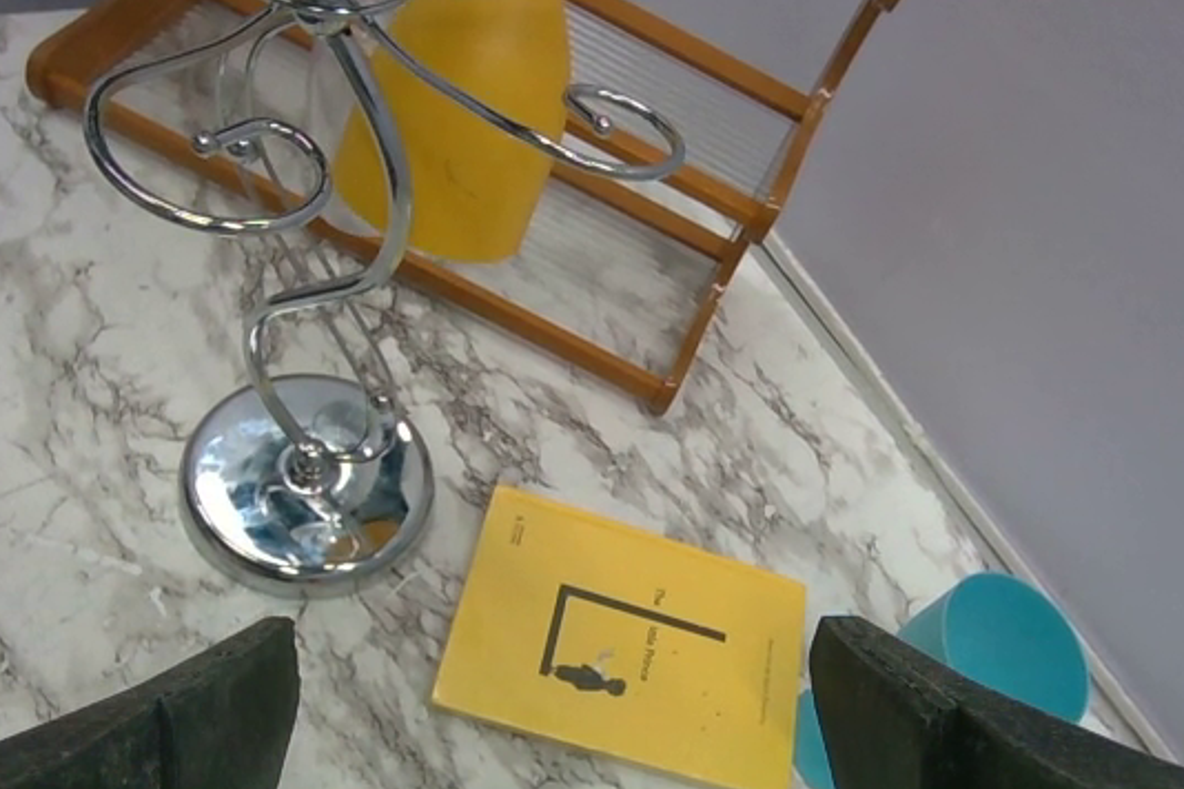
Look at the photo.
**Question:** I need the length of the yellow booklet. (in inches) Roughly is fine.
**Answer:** 8 in

